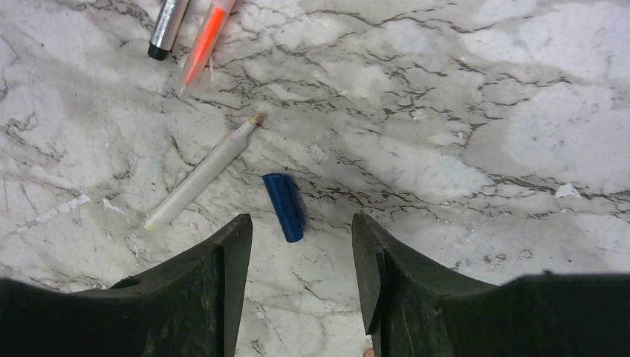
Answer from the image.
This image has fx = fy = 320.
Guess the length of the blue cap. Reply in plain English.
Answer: Judging from the image, the blue cap is about 4 cm long.
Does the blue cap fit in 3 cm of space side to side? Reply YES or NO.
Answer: YES
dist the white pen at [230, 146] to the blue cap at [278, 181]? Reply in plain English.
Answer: The straight-line distance between the white pen at [230, 146] and the blue cap at [278, 181] is 3 cm.
